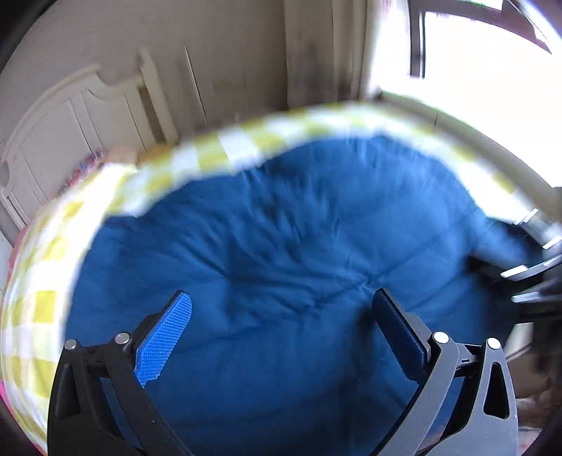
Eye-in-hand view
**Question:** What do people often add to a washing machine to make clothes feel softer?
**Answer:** fabric softener

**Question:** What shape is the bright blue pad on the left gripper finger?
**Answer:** It is a long, narrow shape with rounded ends.

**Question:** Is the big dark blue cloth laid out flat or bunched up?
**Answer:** bunched up

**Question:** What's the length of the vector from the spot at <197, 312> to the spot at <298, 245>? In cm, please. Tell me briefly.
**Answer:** I get 8.1 cm.

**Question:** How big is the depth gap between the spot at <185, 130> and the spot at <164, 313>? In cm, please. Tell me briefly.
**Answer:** 91.5 cm, approximately.

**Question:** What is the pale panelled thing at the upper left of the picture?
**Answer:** a headboard

